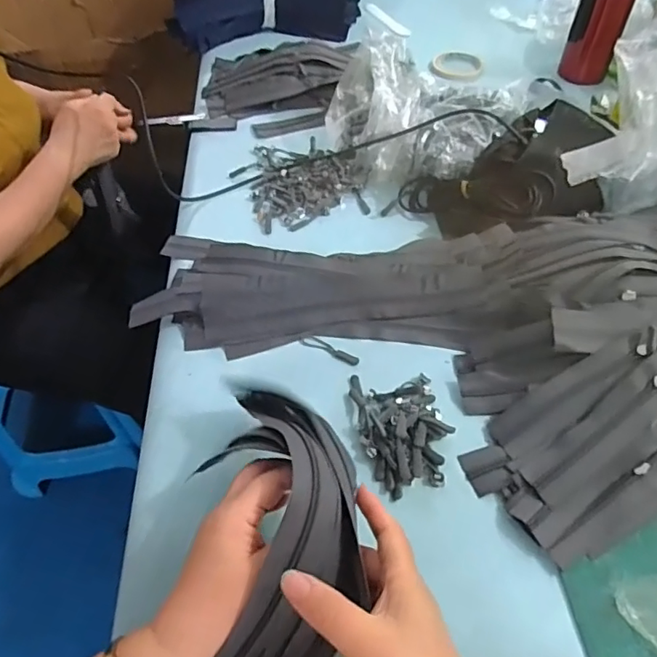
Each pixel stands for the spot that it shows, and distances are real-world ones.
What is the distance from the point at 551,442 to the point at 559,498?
1.91 inches

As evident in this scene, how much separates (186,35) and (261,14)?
15.3 centimetres

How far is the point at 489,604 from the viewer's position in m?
0.40

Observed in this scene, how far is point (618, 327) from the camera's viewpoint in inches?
18.97

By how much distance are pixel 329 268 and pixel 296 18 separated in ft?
2.24

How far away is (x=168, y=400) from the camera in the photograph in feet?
1.62

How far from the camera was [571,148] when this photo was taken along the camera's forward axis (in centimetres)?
62.2

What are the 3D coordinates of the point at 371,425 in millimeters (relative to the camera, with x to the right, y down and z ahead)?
(38, 85, 474)

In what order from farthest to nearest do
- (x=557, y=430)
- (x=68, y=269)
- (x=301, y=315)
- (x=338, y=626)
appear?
(x=68, y=269), (x=301, y=315), (x=557, y=430), (x=338, y=626)

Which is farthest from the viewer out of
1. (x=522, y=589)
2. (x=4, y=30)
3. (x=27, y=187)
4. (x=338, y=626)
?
(x=4, y=30)

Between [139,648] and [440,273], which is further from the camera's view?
[440,273]

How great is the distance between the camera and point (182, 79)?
1.23 metres

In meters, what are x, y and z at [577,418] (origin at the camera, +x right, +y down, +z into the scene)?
(0.214, 0.077, 0.464)

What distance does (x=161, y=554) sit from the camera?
1.385ft

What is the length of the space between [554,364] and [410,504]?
182mm

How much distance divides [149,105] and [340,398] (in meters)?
1.03

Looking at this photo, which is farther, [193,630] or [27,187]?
[27,187]

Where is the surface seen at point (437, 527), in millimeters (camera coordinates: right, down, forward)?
(88, 160, 440)

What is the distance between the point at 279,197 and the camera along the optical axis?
0.69 metres

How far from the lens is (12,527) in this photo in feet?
4.00

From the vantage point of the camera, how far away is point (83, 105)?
0.69m

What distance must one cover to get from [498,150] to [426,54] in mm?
458

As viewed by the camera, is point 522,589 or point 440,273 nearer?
point 522,589
